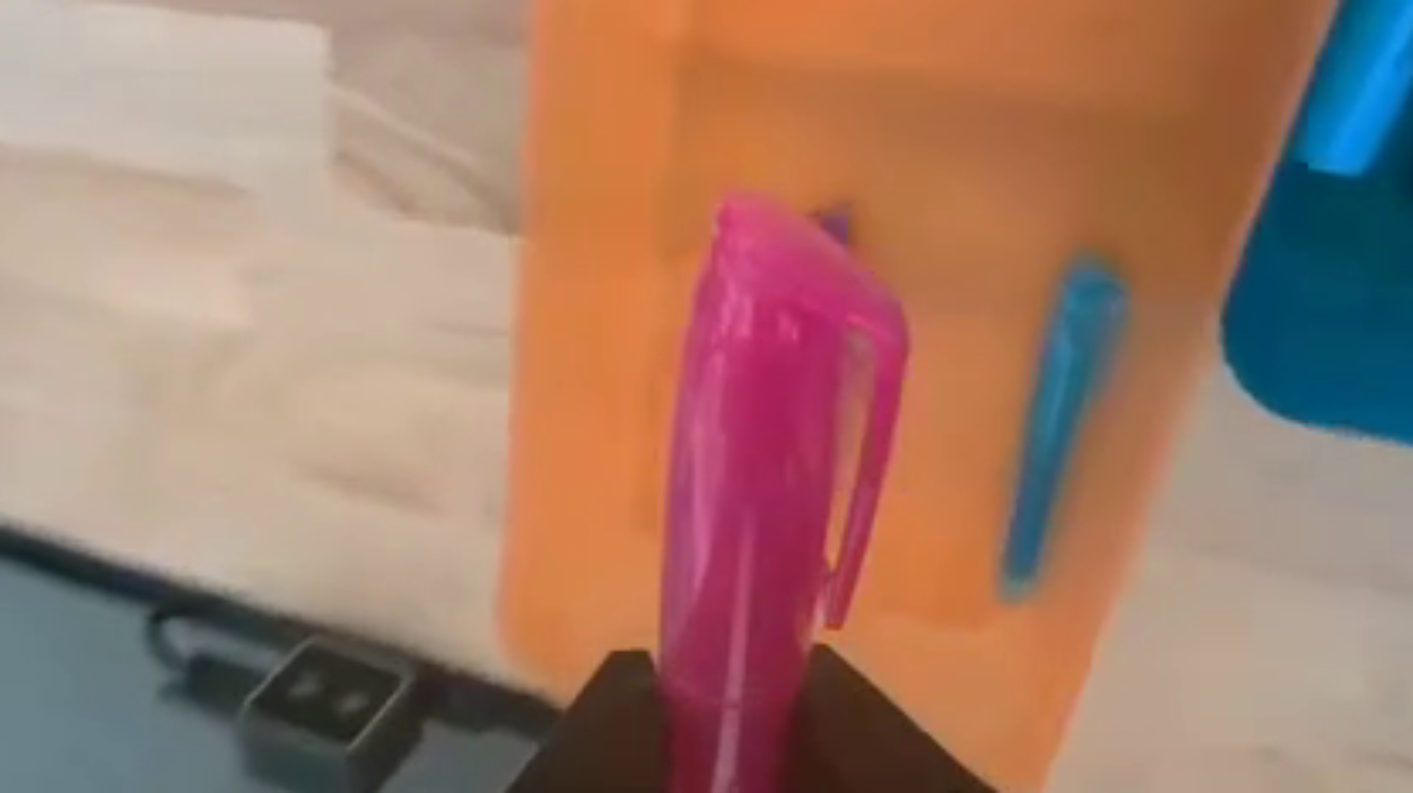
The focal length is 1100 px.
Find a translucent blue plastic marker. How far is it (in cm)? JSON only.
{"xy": [1089, 303], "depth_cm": 24.1}
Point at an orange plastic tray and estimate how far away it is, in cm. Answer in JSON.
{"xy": [997, 66], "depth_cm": 23.3}
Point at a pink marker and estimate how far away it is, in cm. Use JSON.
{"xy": [794, 337], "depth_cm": 7.3}
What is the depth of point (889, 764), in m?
0.078
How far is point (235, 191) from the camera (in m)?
0.321
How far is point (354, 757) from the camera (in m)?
0.335
